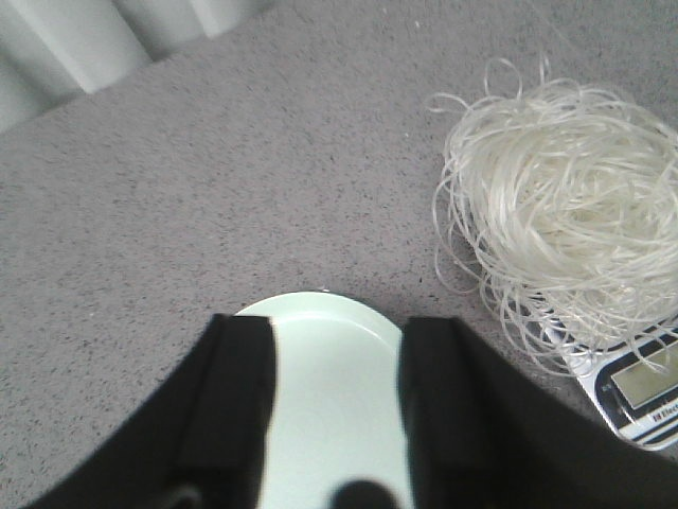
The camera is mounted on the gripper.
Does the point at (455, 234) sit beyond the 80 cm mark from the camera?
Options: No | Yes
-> No
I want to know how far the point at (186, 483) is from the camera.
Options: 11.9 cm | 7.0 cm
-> 7.0 cm
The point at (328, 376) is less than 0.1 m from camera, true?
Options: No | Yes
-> No
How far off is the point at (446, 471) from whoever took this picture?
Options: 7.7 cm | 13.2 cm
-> 7.7 cm
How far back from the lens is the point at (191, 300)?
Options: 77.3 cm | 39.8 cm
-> 39.8 cm
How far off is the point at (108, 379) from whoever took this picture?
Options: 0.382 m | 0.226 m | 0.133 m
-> 0.382 m
